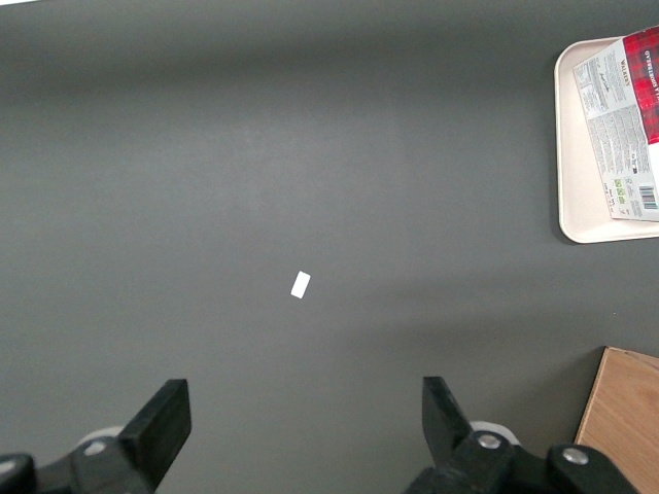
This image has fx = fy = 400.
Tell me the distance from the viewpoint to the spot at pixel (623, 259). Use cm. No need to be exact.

~55 cm

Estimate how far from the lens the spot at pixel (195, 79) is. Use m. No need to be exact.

~0.54 m

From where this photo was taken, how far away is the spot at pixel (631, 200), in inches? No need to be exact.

~19 in

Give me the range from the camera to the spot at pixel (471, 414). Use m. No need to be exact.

~0.59 m

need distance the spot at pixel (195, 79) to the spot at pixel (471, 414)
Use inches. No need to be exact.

~24 in

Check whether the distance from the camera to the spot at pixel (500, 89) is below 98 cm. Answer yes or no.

yes

